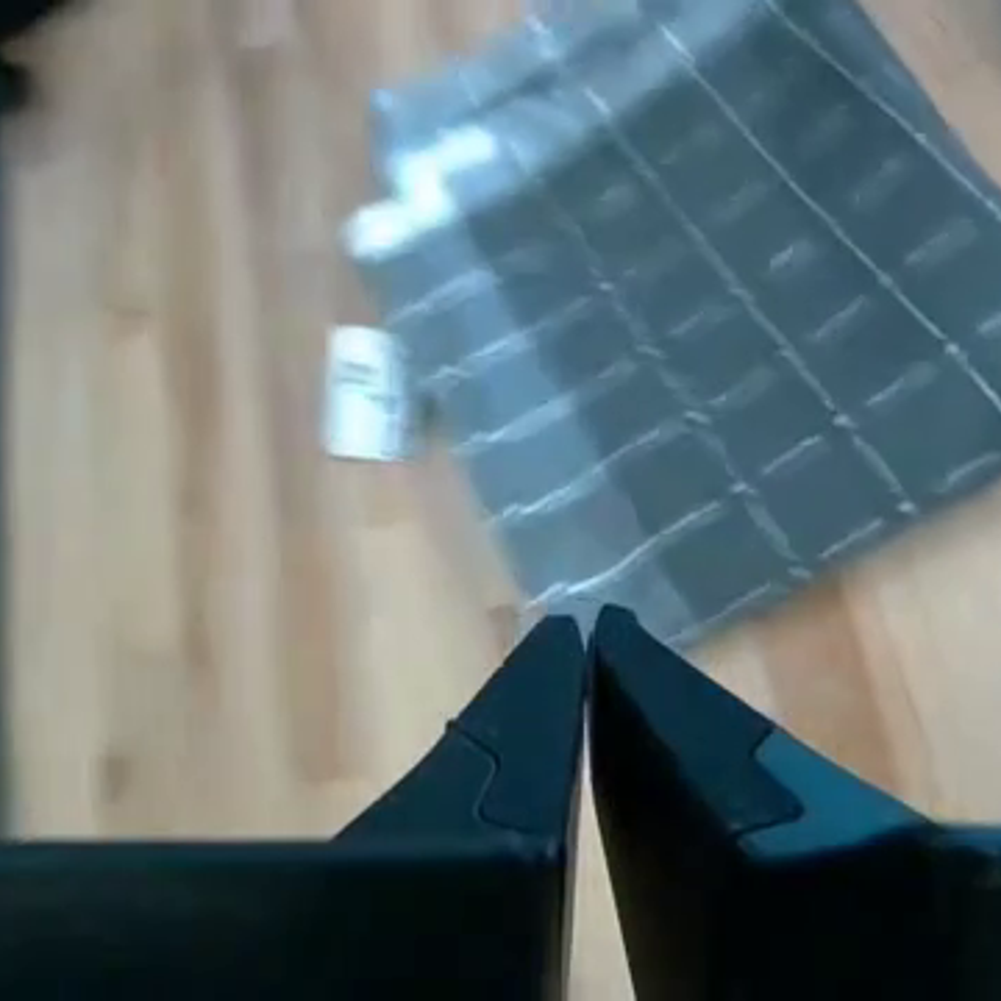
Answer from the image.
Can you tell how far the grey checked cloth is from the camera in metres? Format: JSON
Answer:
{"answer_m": 0.325}
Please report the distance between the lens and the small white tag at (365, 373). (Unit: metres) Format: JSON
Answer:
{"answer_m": 0.366}
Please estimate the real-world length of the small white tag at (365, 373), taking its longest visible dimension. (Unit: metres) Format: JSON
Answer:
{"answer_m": 0.056}
